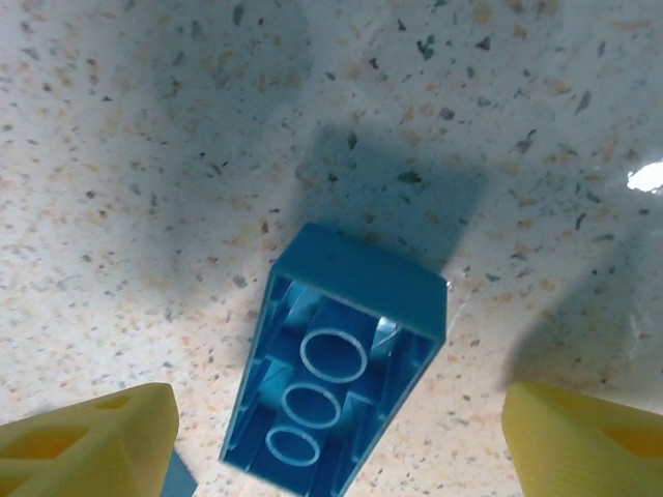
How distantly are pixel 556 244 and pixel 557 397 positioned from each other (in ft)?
0.100

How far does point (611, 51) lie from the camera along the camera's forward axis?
62 millimetres

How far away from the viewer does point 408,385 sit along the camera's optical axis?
0.073m

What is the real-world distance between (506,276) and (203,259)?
71mm

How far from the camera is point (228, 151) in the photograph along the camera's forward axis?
8.7cm

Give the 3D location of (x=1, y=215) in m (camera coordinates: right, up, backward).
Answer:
(-0.095, 0.011, -0.115)

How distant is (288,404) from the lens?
0.288ft

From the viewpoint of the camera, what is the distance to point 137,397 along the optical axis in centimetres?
8.1

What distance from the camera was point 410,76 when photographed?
71 mm

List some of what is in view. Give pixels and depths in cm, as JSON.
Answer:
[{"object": "upturned blue brick", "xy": [337, 362], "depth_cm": 8.2}, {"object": "counter", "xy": [154, 155], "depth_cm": 9.2}]

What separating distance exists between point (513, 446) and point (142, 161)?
0.349 feet

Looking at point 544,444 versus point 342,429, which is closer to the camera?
point 544,444

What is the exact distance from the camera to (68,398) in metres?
0.152

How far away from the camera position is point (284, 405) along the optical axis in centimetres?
8.8

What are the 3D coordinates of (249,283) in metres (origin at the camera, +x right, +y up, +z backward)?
(-0.021, -0.008, -0.102)

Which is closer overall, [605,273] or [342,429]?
[605,273]

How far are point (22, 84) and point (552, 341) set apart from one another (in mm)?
133
